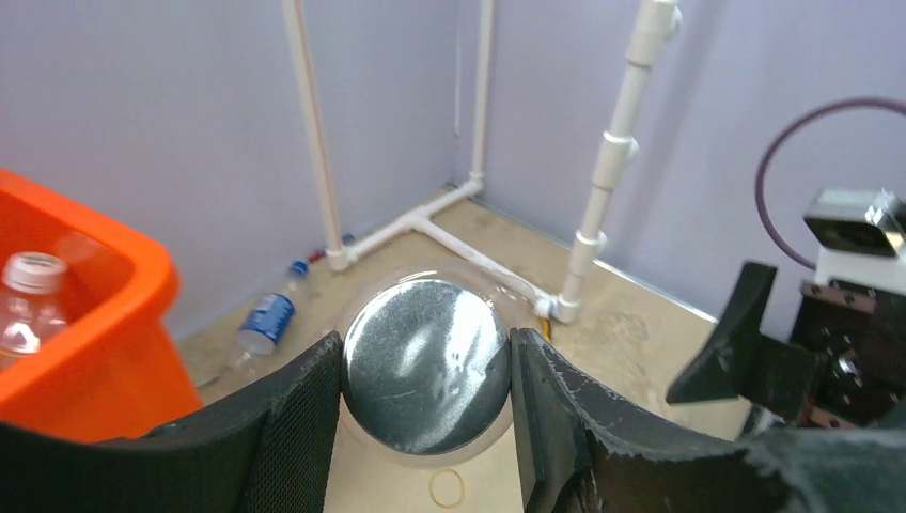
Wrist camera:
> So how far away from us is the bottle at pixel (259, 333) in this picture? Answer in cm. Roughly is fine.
65 cm
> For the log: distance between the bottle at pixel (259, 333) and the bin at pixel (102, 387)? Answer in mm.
400 mm
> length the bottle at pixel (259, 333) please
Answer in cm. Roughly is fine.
22 cm
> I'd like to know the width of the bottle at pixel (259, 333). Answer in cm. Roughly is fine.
6 cm
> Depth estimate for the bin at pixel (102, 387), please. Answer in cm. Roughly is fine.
26 cm
